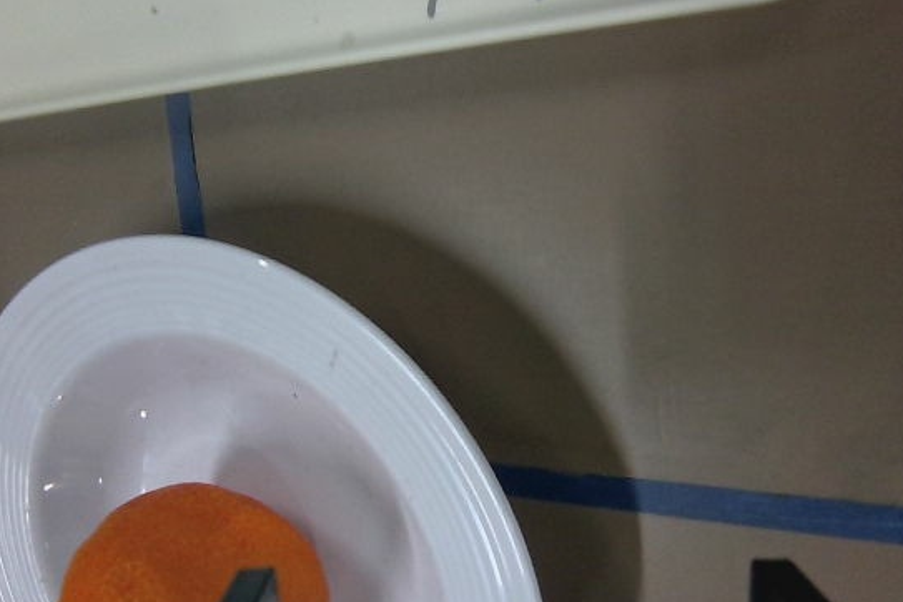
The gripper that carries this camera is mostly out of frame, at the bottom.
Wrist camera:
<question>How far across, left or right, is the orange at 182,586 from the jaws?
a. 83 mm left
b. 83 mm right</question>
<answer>a</answer>
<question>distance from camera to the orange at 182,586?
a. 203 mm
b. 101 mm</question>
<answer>a</answer>
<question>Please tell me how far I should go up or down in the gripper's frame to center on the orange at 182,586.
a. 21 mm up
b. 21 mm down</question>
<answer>b</answer>
